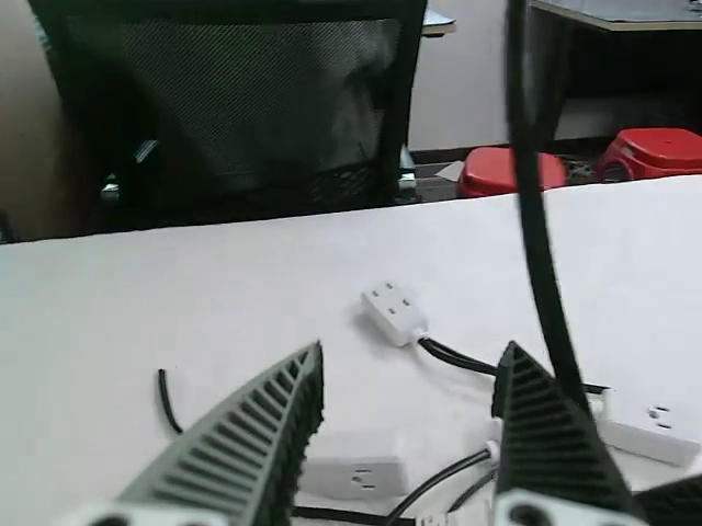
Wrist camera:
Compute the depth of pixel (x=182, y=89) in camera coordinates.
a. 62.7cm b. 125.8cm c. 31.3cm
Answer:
a. 62.7cm
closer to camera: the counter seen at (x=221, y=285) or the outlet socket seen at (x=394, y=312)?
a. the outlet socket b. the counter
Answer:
a. the outlet socket
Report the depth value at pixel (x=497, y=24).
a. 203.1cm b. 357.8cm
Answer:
a. 203.1cm
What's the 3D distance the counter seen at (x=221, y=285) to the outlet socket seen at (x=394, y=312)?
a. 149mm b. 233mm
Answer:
a. 149mm
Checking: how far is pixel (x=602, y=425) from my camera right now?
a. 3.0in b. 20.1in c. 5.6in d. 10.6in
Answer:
d. 10.6in
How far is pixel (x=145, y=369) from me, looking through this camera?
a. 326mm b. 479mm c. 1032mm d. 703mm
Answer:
a. 326mm
